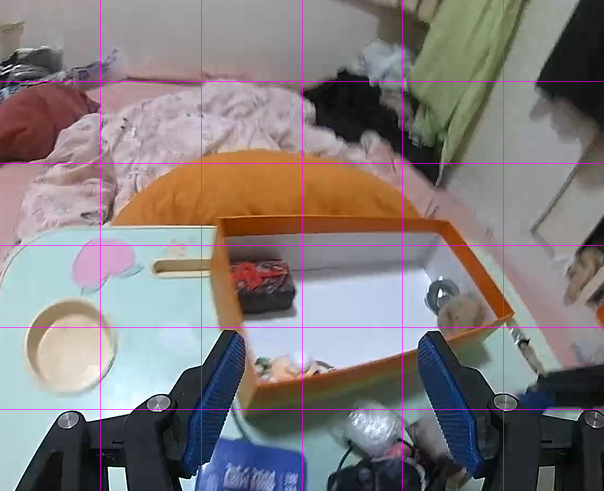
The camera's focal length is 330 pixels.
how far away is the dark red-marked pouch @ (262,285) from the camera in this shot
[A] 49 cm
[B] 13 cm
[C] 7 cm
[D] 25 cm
D
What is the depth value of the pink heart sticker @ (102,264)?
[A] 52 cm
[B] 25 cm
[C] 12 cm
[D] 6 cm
B
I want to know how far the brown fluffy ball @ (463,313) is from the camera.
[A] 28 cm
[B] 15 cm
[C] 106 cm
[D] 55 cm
A
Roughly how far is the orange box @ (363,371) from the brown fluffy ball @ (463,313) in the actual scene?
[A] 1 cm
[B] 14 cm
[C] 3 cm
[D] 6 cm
B
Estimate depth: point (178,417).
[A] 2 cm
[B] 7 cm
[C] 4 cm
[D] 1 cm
B
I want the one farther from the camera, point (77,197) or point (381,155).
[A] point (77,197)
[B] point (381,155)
B
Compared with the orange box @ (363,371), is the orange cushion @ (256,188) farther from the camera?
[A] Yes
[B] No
A
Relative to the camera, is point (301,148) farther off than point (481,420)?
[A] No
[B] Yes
B
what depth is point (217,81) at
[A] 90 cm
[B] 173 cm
A
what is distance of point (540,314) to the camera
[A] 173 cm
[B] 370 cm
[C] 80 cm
C
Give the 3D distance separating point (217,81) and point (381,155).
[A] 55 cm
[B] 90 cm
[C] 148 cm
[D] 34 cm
A
